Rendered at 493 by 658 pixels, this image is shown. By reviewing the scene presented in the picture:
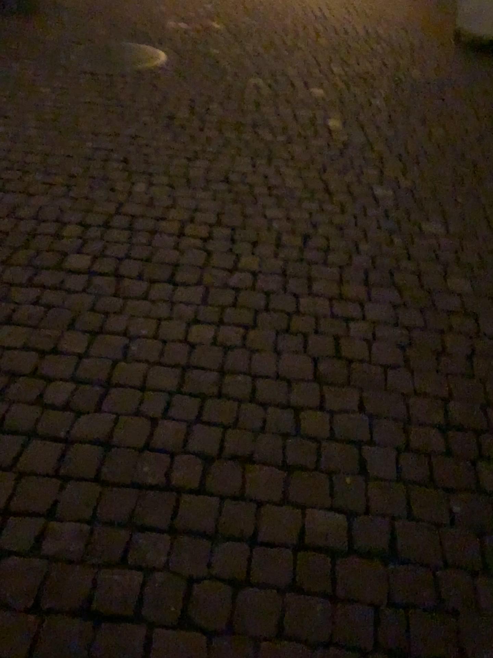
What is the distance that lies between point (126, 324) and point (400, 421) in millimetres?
939

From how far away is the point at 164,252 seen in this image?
2.16 metres

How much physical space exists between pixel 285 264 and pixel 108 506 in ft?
3.72

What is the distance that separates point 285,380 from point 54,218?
1.30m

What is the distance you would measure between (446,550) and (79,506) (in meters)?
0.89

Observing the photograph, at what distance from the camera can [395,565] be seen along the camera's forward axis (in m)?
1.27

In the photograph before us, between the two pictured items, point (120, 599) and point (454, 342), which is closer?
point (120, 599)

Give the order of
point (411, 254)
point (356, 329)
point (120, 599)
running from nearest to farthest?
point (120, 599) < point (356, 329) < point (411, 254)

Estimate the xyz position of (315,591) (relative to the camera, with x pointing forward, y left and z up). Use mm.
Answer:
(1231, -158, -604)

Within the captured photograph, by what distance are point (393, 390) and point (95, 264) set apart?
1184 millimetres

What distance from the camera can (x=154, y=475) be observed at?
1434 mm

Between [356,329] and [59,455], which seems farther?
[356,329]

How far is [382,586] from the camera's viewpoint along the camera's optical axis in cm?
123

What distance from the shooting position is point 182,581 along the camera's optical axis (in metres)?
1.24

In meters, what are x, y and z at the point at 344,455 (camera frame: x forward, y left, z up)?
(1.52, -0.27, -0.37)

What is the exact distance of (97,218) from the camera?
2330mm

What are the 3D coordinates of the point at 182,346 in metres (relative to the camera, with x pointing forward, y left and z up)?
(1.79, 0.21, -0.08)

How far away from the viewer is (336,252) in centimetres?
221

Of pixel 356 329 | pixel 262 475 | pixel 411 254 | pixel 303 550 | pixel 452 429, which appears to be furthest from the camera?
pixel 411 254

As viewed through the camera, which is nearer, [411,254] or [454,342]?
[454,342]

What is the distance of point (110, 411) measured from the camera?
1584 mm

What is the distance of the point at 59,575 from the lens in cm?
122

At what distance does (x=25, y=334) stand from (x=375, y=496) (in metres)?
1.20
